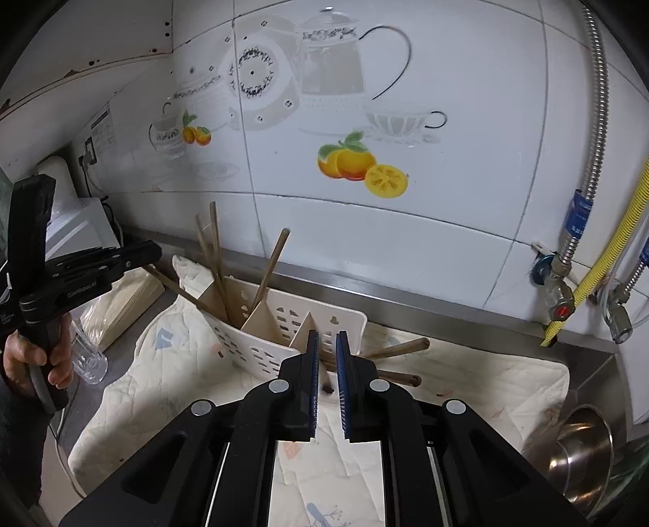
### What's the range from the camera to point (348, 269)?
The camera sees point (348, 269) at a depth of 339 mm.

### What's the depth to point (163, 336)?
Measured from the camera, point (163, 336) is 386 mm away.

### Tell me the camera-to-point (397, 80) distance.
Measured from the camera, point (397, 80) is 170 mm away.

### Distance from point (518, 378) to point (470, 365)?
The distance separating point (470, 365) and point (518, 378) is roughly 91 mm.

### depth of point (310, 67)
The z-distance from the camera to point (310, 67) is 187 mm.

